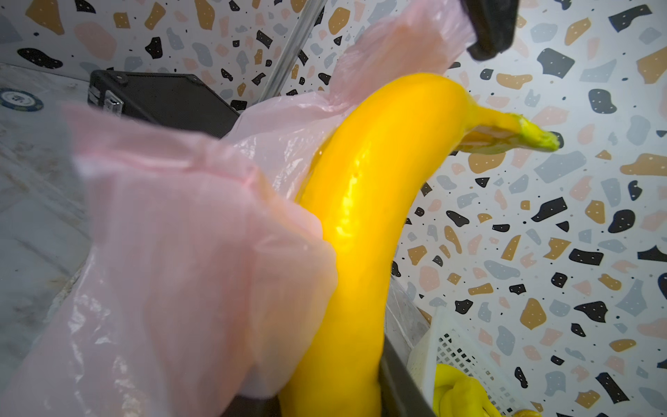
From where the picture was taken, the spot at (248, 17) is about 57 cm away.
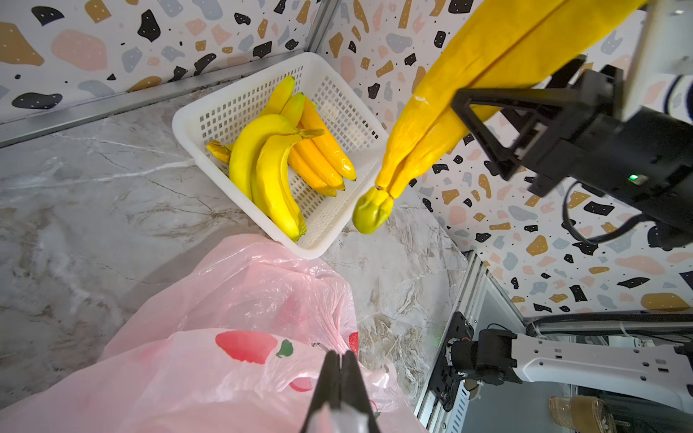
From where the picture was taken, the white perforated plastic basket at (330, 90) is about 52 cm away.
